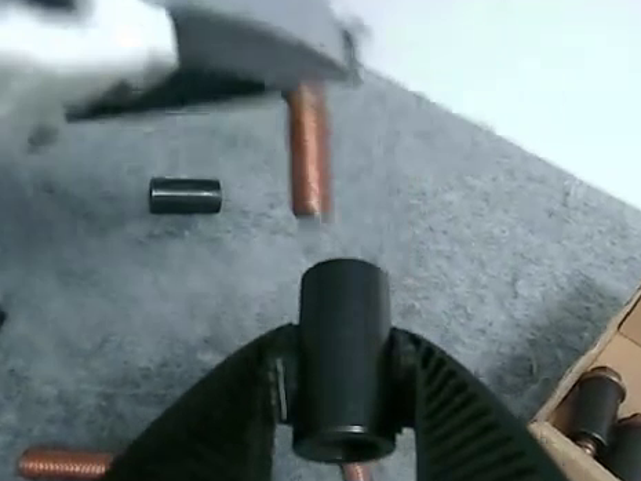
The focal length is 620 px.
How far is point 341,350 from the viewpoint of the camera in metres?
0.122

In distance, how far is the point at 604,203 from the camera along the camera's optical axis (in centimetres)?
42.7

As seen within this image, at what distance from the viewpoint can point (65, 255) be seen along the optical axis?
0.283m

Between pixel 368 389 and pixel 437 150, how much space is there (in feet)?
1.104

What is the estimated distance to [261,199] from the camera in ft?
1.133

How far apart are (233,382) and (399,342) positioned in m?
0.037

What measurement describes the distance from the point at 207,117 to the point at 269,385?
311 millimetres

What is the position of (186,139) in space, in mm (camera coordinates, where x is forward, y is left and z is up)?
(375, 78, 60)

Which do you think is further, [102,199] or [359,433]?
[102,199]

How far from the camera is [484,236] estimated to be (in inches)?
14.35

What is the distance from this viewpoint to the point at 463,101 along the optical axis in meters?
0.483

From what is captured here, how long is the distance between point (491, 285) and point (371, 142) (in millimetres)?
144

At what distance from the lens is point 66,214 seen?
0.995 ft

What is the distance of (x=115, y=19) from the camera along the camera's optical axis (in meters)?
0.075

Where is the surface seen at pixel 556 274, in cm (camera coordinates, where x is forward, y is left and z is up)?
(34.9, -13.6, -2.0)

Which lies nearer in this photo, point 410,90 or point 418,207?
point 418,207

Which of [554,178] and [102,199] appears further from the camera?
[554,178]

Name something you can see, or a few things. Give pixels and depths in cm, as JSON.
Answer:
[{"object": "short black cylindrical sleeve", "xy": [339, 298], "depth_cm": 13.0}, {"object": "loose copper bolt", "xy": [62, 461], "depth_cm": 20.6}]
